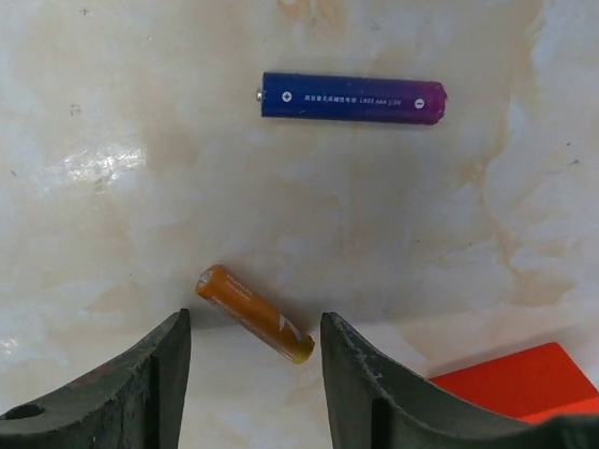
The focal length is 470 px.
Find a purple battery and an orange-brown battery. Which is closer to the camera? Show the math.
Purple battery: pixel (315, 96), depth: about 10.7 cm
Orange-brown battery: pixel (221, 289), depth: about 13.8 cm
Depths: 10.7 < 13.8
Closer: purple battery
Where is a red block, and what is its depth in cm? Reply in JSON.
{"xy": [529, 385], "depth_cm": 15.5}
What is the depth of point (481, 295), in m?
0.151
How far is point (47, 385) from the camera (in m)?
0.165
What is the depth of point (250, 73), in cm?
11.2
